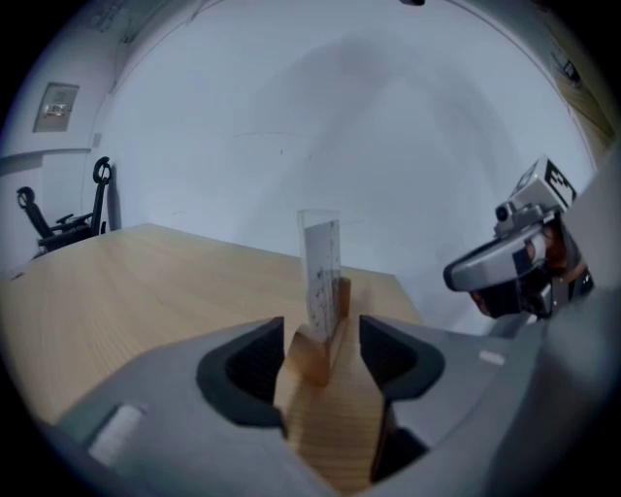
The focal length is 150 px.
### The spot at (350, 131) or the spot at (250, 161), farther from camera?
The spot at (250, 161)

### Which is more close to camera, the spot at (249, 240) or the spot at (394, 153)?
The spot at (394, 153)

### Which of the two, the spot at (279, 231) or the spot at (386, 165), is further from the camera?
The spot at (279, 231)

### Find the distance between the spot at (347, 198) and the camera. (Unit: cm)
32.7 cm

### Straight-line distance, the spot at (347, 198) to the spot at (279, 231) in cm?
18.9 cm

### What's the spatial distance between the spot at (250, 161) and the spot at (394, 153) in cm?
35.4 cm

